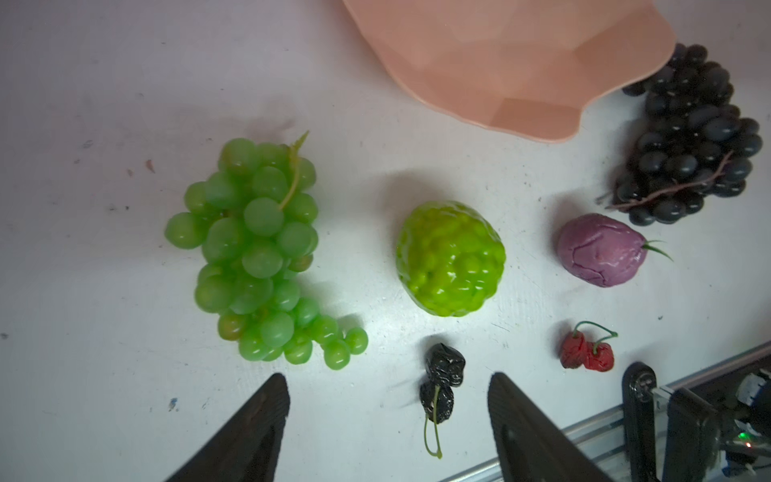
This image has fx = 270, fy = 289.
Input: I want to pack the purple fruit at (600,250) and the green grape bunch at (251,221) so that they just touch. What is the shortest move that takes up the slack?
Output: about 17.2 cm
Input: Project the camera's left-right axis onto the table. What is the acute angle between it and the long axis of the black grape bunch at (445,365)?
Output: about 73°
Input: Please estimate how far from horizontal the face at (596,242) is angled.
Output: about 51°
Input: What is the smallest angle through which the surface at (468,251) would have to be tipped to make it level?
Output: about 16°
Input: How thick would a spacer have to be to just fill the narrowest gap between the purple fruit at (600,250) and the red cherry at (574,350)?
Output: about 5.2 cm
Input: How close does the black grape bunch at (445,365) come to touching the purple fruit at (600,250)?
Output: about 11.0 cm
